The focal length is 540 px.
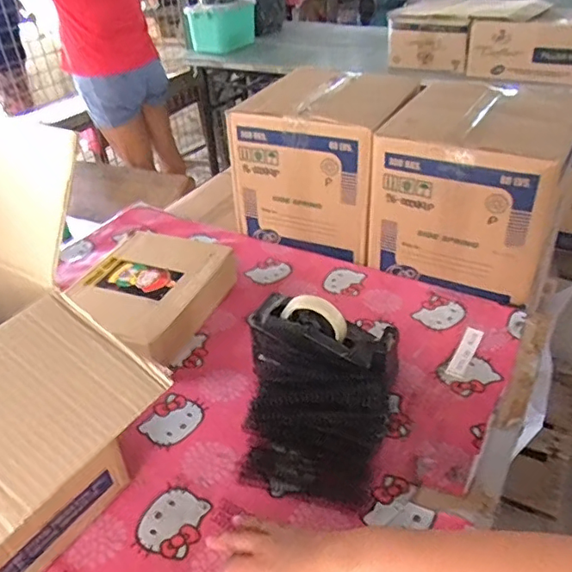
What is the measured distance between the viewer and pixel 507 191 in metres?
0.79

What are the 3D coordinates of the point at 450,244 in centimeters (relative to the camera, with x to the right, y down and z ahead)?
(26.9, -6.9, 89.2)

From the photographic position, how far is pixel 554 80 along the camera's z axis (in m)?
1.73

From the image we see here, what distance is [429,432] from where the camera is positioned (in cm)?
70.1

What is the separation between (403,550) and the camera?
428 mm

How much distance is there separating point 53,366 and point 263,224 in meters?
0.68

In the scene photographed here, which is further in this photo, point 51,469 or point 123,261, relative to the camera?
point 123,261

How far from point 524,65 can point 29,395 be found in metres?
1.82

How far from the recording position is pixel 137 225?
116.5 centimetres

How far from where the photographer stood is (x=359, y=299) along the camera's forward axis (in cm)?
92.3

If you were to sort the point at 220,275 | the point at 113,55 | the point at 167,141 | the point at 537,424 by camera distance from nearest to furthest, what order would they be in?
the point at 220,275
the point at 537,424
the point at 113,55
the point at 167,141

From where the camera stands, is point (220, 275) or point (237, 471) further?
point (220, 275)

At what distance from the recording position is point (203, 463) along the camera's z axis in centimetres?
67.9

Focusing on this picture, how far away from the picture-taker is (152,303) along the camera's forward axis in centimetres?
82.4

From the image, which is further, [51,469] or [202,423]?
[202,423]

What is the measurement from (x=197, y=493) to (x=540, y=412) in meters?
0.81

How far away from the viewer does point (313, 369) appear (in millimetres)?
678

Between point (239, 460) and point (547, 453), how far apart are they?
1.01 meters

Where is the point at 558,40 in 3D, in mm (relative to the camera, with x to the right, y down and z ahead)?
(832, -751, 1659)

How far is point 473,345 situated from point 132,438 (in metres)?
0.51

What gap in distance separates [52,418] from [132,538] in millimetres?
264

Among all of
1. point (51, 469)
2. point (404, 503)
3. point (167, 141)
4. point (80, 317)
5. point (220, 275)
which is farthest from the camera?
point (167, 141)

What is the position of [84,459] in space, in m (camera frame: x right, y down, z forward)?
(-0.147, 0.127, 0.397)
